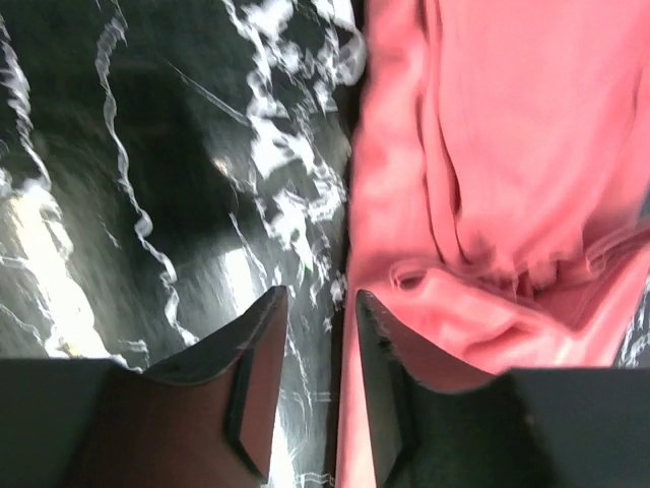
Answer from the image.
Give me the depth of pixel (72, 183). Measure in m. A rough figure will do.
0.14 m
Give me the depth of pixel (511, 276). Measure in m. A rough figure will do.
0.23 m
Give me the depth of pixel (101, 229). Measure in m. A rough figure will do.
0.15 m
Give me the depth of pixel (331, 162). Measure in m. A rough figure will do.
0.19 m
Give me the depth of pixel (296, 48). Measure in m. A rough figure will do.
0.16 m
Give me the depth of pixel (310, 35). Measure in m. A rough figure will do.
0.16 m
